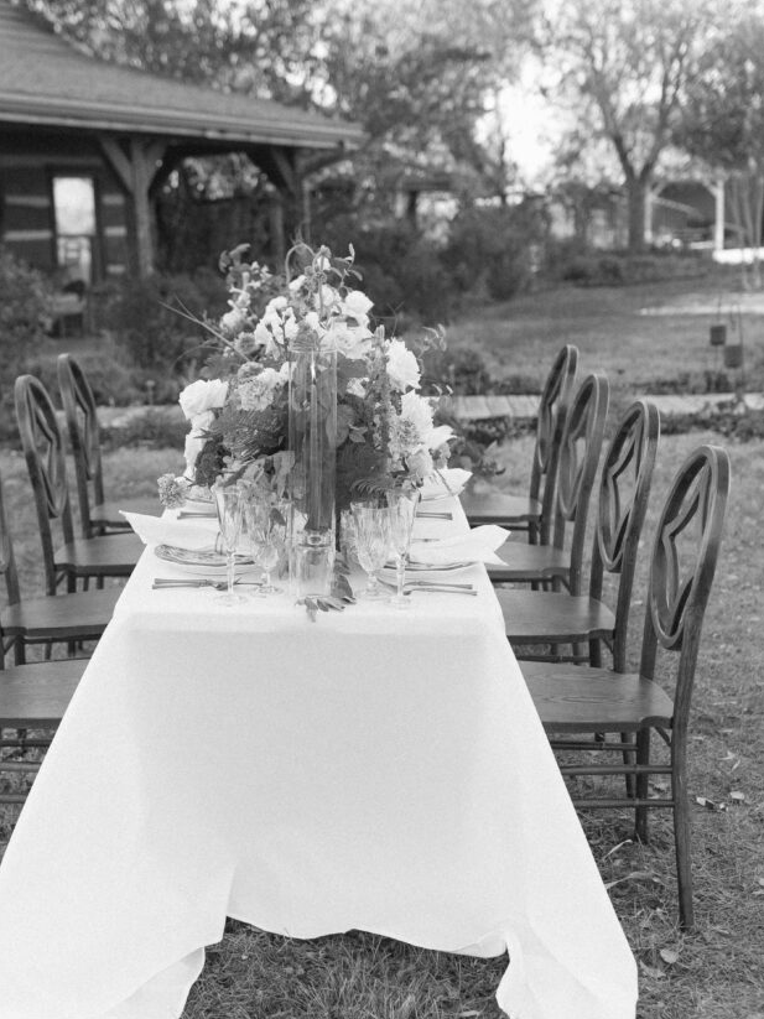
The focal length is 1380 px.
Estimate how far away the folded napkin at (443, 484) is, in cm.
352.7
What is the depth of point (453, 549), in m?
3.424
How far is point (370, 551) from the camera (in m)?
3.061
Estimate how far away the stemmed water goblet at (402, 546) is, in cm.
305.9
